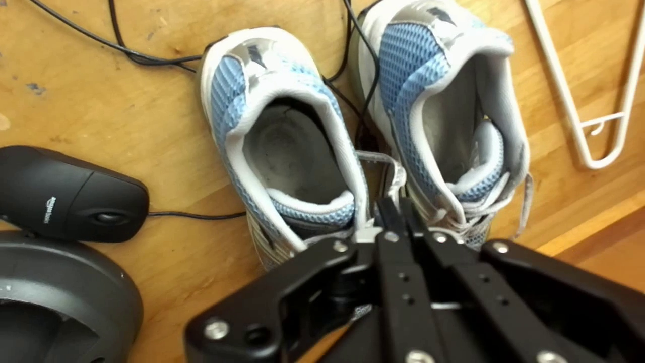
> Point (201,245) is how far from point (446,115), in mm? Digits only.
232
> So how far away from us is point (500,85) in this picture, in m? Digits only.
0.227
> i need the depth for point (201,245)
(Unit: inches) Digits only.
12.9
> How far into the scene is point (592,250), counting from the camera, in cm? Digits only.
44.6
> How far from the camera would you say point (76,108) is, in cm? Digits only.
25.1
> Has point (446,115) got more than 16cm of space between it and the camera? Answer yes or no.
yes
